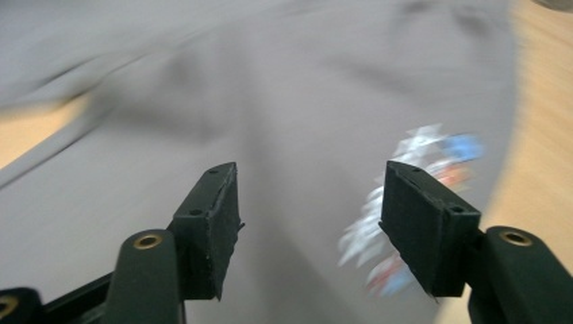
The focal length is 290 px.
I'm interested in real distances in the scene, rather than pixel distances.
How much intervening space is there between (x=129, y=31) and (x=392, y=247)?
0.757ft

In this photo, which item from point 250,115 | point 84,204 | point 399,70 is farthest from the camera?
point 399,70

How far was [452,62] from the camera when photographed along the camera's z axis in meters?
0.224

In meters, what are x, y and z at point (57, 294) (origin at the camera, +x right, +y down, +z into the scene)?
(-0.103, 0.060, 0.131)

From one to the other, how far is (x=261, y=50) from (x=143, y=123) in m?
0.098

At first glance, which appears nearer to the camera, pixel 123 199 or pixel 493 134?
pixel 123 199

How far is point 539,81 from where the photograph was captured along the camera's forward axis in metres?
0.221

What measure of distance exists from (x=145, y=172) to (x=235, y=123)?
0.194 ft

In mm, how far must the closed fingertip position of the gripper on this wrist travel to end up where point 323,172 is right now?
60

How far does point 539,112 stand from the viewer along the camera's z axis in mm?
206

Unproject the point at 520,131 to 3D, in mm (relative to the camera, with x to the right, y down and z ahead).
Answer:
(159, -21, 196)

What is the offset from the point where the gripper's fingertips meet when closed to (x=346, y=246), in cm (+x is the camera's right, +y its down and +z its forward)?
(2.2, 3.5, 3.8)

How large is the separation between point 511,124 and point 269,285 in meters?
0.192

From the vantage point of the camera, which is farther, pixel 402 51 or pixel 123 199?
pixel 402 51

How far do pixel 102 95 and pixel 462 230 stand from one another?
206 millimetres

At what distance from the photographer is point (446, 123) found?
0.638 ft

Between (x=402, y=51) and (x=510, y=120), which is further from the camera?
(x=402, y=51)

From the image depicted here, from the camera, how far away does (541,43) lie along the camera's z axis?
24.4 centimetres

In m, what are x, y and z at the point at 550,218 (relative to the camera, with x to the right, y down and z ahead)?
(0.152, 0.032, 0.167)

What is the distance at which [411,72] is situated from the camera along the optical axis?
215mm

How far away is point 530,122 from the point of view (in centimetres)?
20.1

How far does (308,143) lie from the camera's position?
0.179 meters

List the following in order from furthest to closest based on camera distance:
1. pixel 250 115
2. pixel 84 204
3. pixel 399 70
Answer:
pixel 399 70
pixel 250 115
pixel 84 204

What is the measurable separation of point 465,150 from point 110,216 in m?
0.210

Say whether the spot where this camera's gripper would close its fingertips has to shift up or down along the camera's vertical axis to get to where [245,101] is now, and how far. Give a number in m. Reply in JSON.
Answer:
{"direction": "up", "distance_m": 0.048}

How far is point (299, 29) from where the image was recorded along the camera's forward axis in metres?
0.229

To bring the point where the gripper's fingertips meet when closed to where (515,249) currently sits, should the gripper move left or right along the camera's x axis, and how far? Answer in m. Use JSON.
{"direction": "right", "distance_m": 0.039}
